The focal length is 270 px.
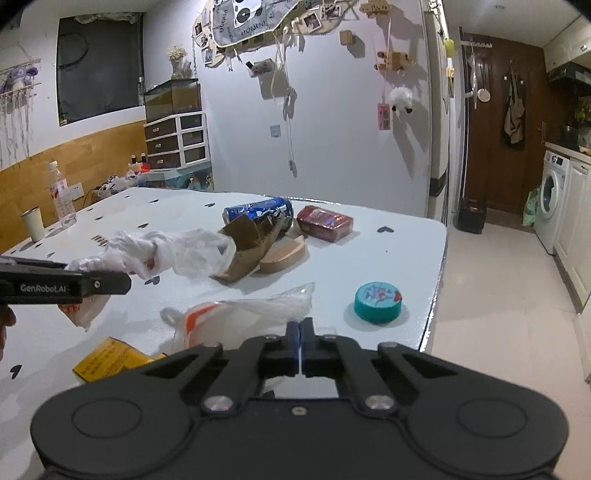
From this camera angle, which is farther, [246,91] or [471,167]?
[471,167]

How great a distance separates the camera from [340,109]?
95.0 centimetres

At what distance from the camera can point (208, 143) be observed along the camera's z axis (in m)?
1.39

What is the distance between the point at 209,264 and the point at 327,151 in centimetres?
93.5

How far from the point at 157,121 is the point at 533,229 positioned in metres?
3.27

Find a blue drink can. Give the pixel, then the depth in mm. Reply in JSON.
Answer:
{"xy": [259, 211], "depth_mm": 407}

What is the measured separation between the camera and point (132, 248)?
203 mm

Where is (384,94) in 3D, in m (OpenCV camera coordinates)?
(0.297, -0.580, 0.832)

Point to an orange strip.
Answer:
(193, 318)

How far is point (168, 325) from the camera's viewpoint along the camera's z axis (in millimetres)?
270

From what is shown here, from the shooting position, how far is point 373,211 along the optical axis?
20.19 inches

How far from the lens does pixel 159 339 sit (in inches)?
9.88

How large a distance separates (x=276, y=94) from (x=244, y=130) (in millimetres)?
260

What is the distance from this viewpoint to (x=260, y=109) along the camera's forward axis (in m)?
1.13

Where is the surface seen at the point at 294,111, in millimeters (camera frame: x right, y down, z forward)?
(-31, -615, 1052)

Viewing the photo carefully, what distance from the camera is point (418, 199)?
0.96m

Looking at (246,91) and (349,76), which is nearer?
(349,76)

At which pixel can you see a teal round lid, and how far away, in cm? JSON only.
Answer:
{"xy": [378, 302], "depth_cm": 25.8}

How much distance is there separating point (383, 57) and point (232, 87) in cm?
75.4

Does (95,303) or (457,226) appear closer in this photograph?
(95,303)
